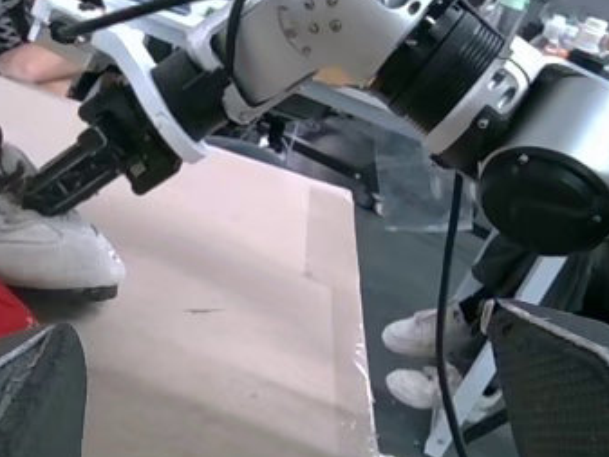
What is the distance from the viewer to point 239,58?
0.360 m

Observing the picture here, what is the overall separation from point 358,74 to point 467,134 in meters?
0.059

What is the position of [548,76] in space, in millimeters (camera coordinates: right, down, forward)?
(113, -70, 358)

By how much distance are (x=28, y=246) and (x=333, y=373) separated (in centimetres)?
18.5

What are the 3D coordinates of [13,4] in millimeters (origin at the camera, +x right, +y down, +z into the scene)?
(-417, -324, 1014)

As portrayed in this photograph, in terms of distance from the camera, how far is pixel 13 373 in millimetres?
71

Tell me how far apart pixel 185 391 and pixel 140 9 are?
18.9cm

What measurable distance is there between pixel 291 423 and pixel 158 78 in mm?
186

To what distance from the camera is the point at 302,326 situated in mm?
451

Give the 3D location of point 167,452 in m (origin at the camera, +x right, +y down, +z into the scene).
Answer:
(-0.060, 0.099, 0.307)

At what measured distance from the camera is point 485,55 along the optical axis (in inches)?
13.55

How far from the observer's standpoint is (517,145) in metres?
0.342

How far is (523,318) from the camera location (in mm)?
96

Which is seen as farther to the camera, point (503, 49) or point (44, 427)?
point (503, 49)

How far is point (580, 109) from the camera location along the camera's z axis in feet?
1.125

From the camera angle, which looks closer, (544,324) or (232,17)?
(544,324)

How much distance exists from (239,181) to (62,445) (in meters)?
0.565

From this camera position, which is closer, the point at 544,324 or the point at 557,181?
the point at 544,324

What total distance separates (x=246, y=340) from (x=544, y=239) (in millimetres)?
168

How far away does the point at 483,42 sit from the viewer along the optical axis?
34.4cm

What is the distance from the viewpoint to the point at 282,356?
0.410 metres
